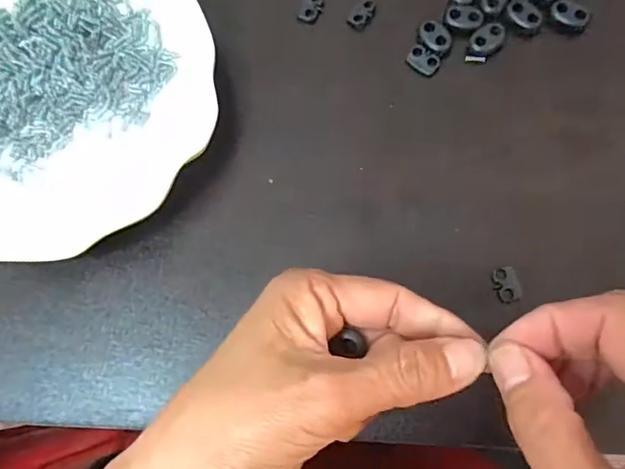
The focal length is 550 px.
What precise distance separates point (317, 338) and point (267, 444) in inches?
1.63

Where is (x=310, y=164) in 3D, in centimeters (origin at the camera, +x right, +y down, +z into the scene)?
(-0.1, -3.8, 30.0)

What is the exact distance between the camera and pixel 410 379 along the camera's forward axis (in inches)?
7.20

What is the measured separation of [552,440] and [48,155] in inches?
11.08

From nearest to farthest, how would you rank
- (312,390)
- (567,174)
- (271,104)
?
1. (312,390)
2. (567,174)
3. (271,104)

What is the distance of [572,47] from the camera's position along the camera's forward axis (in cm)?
29.3

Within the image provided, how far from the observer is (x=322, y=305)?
0.206 metres

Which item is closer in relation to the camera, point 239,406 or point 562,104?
point 239,406

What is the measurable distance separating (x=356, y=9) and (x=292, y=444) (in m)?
0.240

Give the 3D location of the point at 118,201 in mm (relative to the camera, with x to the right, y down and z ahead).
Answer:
(-98, -17, 286)

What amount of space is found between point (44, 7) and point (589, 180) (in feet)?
1.014

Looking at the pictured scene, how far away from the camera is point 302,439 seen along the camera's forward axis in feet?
0.573

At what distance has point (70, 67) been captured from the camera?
1.010ft

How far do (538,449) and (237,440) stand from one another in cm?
9.4

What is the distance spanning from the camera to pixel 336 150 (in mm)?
301

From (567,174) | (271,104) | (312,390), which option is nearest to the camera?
(312,390)

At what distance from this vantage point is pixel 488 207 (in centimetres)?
27.8

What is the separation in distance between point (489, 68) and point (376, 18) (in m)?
0.071

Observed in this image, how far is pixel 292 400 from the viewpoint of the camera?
6.91 inches

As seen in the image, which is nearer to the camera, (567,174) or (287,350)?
(287,350)

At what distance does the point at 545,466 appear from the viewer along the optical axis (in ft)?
0.544

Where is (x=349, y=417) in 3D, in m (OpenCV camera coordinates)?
(0.012, 0.059, 0.178)
